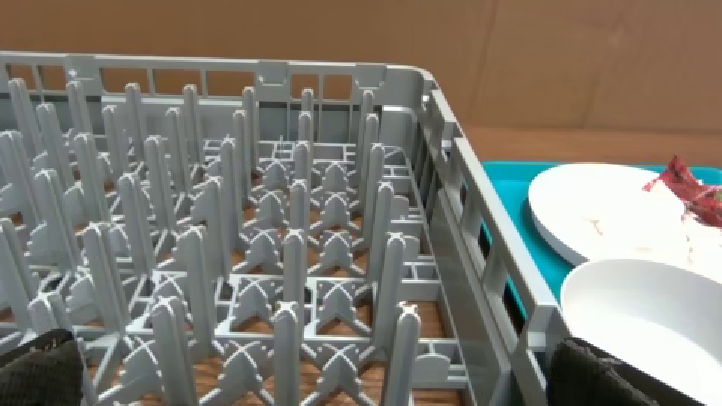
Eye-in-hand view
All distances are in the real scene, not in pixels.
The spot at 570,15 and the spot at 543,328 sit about 464 mm from each other.
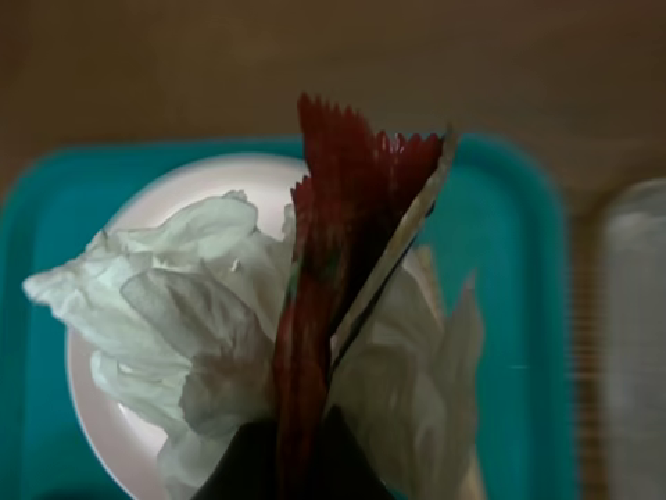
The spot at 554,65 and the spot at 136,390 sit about 250 mm from each other.
